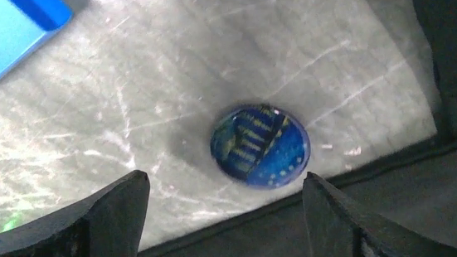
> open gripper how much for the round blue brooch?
about 44 millimeters
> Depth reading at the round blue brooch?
about 154 millimeters
